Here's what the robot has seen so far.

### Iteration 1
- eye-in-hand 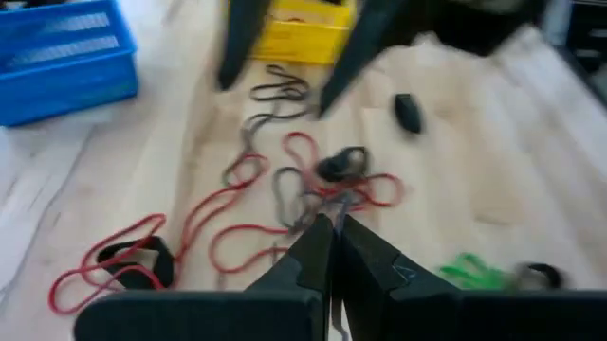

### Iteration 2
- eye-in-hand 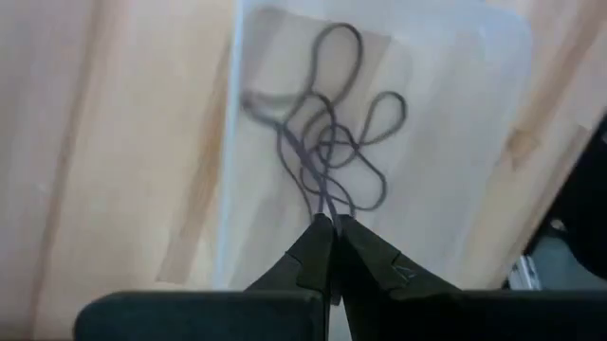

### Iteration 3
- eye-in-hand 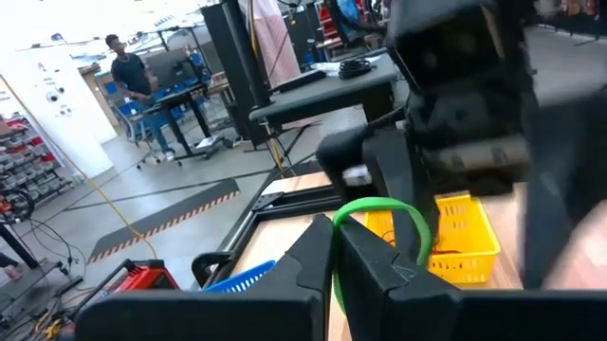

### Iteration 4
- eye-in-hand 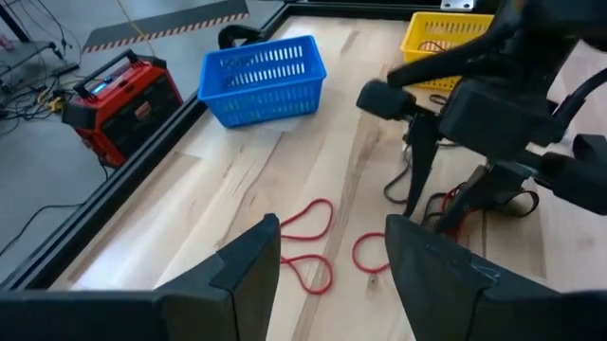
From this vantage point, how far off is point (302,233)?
about 0.288 meters
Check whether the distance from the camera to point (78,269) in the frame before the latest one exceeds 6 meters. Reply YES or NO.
NO
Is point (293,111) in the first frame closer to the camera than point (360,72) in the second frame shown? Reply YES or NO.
NO
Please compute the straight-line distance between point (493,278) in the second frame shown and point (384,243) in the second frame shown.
about 0.289 meters
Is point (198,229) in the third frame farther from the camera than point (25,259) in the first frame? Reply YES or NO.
YES
